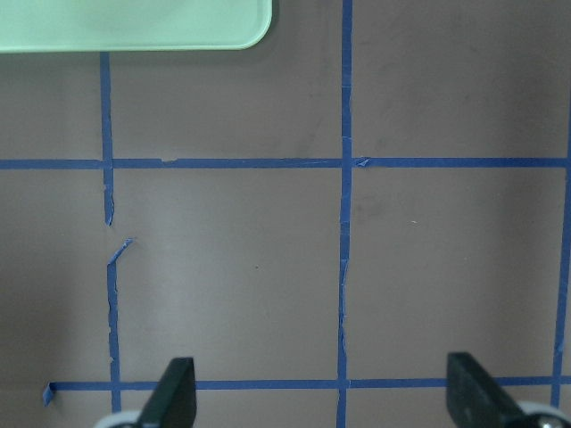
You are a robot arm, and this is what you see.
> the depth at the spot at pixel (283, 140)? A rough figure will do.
0.43 m.
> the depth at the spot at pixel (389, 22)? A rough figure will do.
0.42 m.
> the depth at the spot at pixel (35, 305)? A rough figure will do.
0.44 m.
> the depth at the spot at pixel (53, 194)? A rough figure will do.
0.42 m.
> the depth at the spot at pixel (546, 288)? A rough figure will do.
0.45 m.
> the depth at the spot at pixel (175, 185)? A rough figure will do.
0.43 m.
